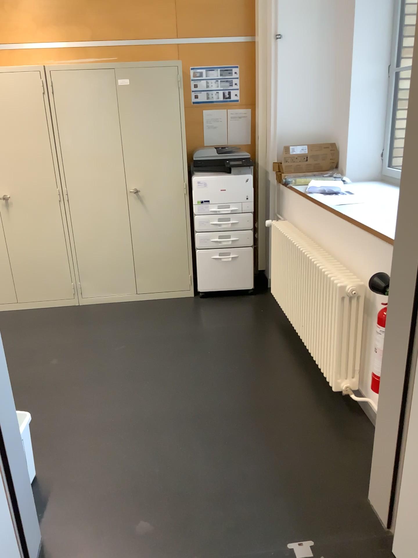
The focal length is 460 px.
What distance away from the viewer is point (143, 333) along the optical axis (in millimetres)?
3416

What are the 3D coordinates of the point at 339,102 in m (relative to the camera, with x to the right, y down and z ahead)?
(1.07, -1.38, 3.75)

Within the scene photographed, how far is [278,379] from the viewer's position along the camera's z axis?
275 cm

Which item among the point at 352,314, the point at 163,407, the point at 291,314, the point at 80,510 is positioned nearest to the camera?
the point at 80,510

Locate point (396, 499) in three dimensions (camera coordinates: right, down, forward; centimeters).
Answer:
(64, 76, 157)

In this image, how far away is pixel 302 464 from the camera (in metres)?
2.07

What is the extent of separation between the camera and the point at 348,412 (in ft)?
7.97

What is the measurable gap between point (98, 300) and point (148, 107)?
1.66 meters

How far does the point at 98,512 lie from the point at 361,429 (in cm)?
129

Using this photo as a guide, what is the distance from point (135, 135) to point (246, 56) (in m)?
1.25

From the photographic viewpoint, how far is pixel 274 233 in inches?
133

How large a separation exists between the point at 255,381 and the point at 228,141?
7.62ft

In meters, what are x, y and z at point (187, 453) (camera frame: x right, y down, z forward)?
(-0.10, 0.85, 2.18)

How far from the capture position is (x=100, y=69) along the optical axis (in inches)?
135

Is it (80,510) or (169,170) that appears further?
(169,170)

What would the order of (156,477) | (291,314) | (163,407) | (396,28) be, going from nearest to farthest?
(156,477)
(163,407)
(291,314)
(396,28)

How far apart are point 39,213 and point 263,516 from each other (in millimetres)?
2864

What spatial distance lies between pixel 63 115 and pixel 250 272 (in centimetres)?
195

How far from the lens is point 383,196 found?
2.89m

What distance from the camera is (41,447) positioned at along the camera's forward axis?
7.43 ft

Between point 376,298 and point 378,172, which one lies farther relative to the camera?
point 378,172

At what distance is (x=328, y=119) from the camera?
3.83 meters

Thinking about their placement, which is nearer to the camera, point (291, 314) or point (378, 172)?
point (291, 314)
